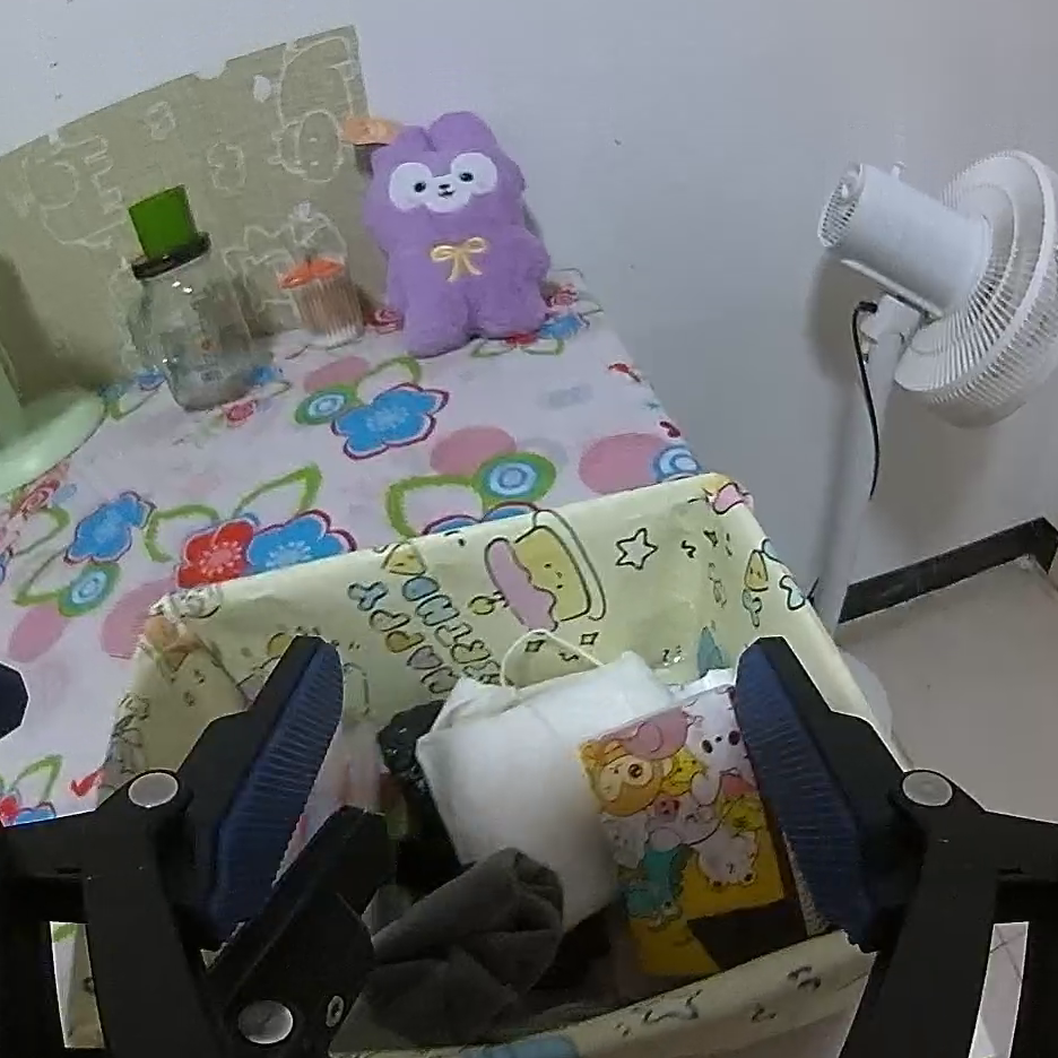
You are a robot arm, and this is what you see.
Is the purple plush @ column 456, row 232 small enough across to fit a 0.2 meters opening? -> yes
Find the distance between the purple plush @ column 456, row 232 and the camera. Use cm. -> Around 52.2 centimeters.
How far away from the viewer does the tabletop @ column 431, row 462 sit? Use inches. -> Roughly 16.6 inches.
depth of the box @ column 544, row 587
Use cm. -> Estimated at 21.7 centimeters.
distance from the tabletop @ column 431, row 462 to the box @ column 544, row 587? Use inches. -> Just about 8.6 inches.
